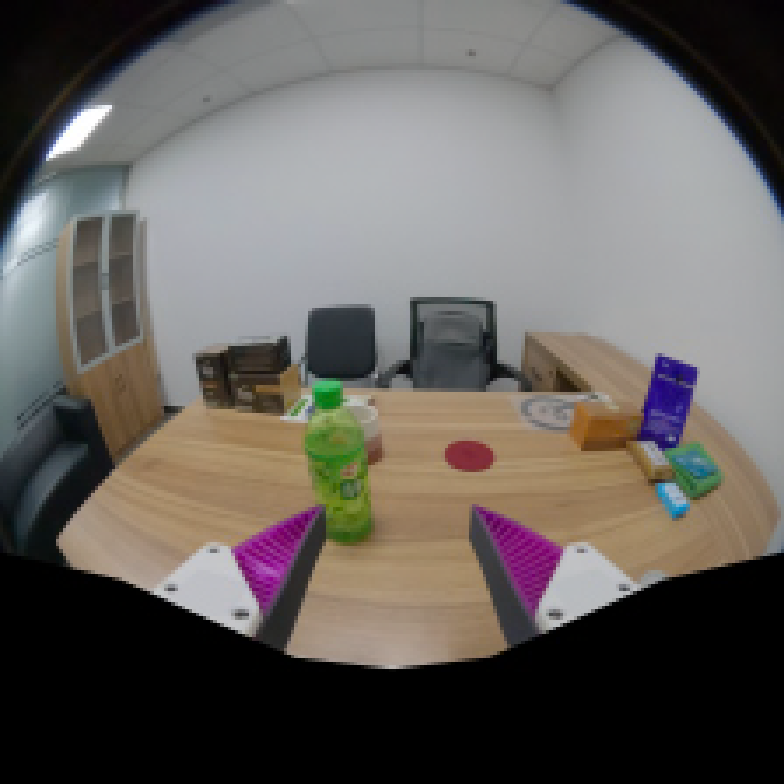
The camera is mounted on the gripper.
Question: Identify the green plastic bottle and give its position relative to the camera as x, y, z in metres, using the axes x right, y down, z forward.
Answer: [-0.057, 0.043, 0.285]

